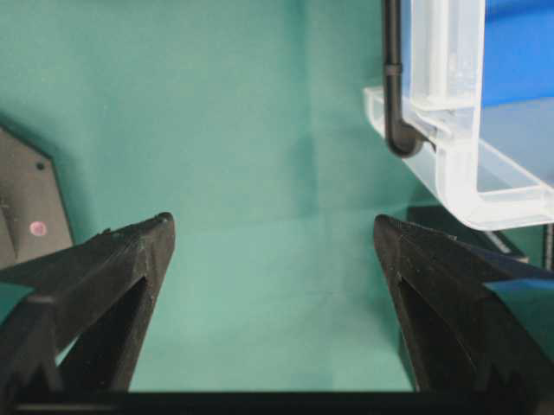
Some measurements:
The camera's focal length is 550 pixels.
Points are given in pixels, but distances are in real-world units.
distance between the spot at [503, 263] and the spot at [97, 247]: 3.5 inches
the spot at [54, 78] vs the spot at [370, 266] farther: the spot at [370, 266]
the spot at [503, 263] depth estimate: 4.4 inches
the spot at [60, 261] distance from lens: 4.6 inches
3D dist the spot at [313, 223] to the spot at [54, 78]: 8.2 inches
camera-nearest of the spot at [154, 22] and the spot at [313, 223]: the spot at [154, 22]
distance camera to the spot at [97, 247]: 5.1 inches
